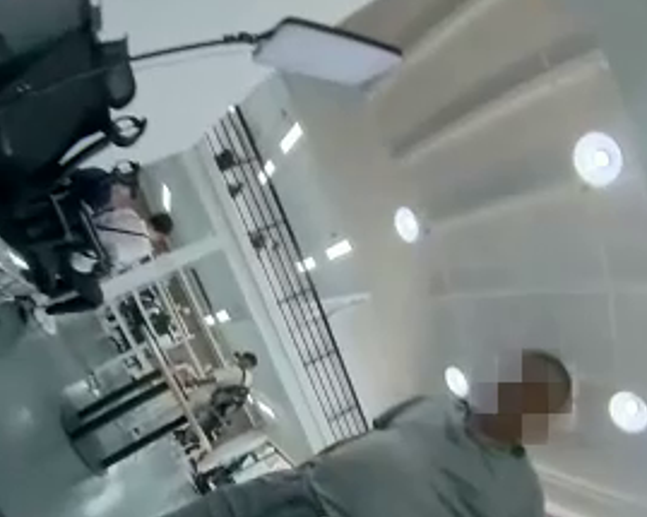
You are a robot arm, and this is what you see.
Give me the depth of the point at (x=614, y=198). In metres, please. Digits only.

3.865

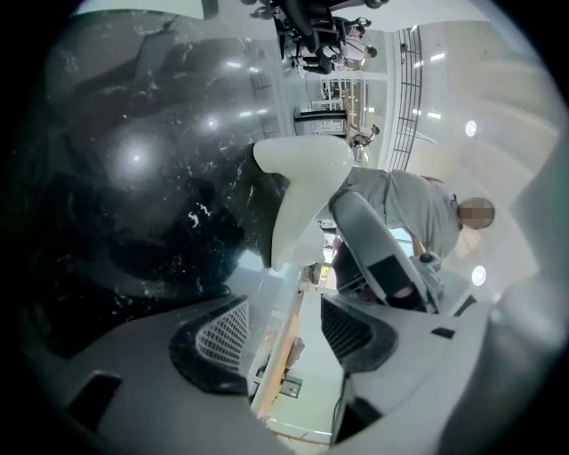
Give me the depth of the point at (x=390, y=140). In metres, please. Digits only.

3.719

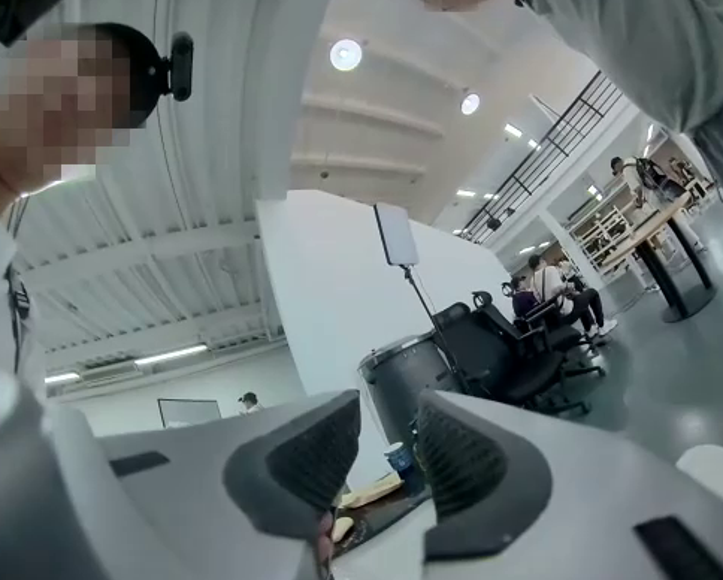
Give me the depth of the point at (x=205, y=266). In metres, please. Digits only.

2.367

